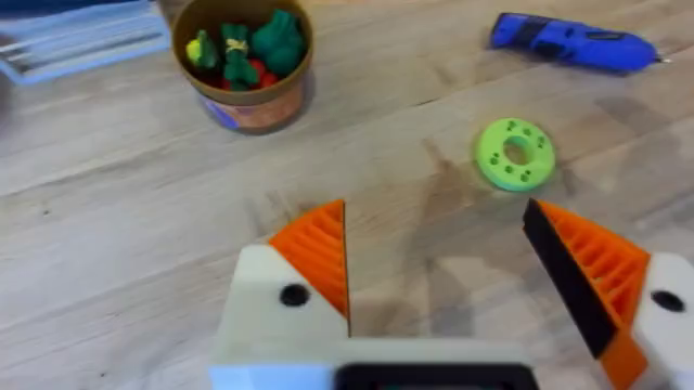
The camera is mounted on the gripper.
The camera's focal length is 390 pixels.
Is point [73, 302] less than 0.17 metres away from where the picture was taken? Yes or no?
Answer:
No.
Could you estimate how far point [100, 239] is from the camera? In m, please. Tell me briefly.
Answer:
Relative to the camera, point [100, 239] sits at a depth of 0.414 metres.
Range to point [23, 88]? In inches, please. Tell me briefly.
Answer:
From the viewpoint of this photo, point [23, 88] is 18.4 inches away.
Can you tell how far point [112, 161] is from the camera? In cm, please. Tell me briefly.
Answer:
From the viewpoint of this photo, point [112, 161] is 44.4 centimetres away.
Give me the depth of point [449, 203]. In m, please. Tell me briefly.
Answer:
The range from the camera to point [449, 203] is 0.455 metres.
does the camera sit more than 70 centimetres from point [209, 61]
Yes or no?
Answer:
No.
